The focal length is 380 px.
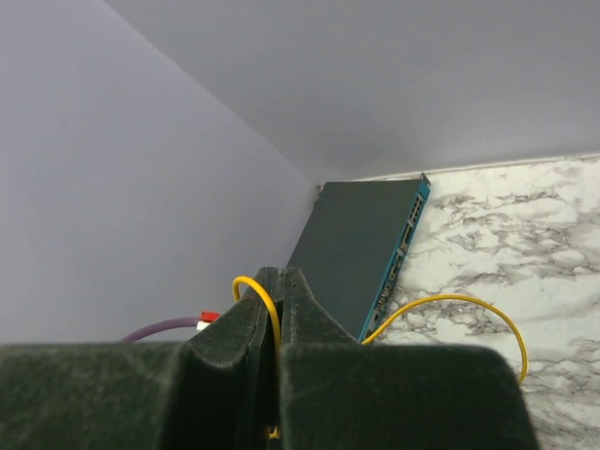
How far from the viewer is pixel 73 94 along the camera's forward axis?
719mm

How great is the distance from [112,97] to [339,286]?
0.609 m

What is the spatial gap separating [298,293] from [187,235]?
805 mm

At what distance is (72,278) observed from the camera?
2.337 ft

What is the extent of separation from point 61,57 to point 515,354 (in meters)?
0.938

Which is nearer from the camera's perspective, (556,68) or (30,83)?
(556,68)

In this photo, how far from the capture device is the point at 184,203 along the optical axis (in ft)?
2.852

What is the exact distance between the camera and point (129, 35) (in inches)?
31.13

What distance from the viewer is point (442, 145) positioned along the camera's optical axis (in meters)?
0.794

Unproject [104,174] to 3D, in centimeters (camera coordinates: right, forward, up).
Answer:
(-38.9, 75.4, 10.0)

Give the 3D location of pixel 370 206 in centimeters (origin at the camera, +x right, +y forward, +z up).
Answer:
(16.2, 88.1, 4.4)

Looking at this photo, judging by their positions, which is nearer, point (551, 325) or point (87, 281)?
point (551, 325)

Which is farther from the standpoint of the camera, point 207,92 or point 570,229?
point 207,92

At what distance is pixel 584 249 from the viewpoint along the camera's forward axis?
59.0 centimetres

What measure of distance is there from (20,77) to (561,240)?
96.4cm

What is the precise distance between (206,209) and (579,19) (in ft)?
2.462

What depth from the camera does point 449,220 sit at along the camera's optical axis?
0.778 m

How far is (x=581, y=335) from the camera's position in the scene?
53.8 centimetres

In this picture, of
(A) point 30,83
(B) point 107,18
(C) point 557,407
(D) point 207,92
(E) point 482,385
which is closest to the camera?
(E) point 482,385

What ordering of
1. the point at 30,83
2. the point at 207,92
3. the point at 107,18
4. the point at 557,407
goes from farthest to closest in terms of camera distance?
the point at 207,92 → the point at 107,18 → the point at 30,83 → the point at 557,407

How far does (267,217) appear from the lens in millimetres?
1030

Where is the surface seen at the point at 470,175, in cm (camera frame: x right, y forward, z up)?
(35.8, 79.9, 10.3)

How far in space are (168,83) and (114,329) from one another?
0.541 metres
